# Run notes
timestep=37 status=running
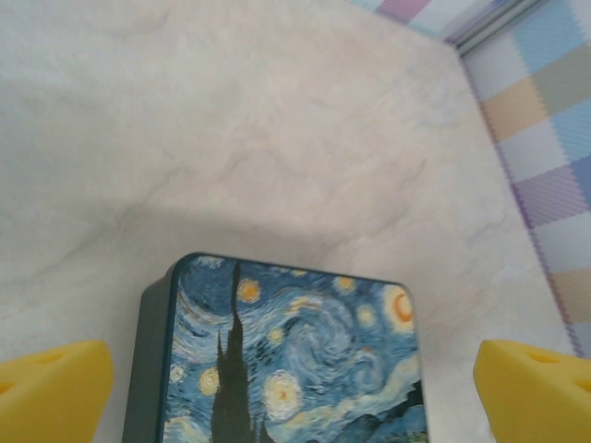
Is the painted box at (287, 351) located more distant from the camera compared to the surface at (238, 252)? No
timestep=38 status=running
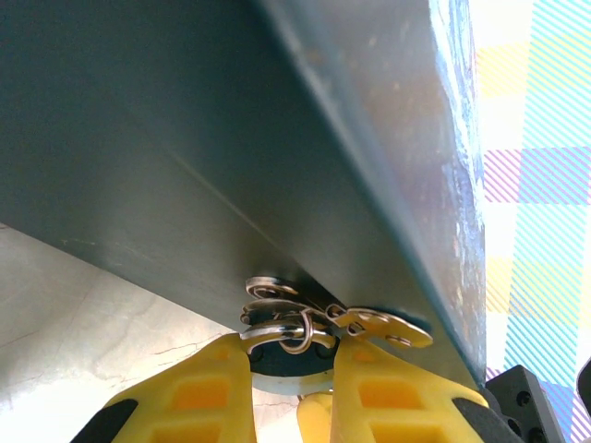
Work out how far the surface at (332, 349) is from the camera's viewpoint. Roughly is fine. Somewhere near 8 cm.
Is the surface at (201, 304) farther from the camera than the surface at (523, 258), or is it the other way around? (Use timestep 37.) That would be the surface at (523, 258).
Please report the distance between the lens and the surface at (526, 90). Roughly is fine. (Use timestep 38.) I'd say 58 cm.
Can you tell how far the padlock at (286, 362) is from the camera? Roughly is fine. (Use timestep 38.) The padlock at (286, 362) sits about 8 cm away.
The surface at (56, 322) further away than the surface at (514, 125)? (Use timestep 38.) No
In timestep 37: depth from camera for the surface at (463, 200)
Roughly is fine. Depth: 52 cm.
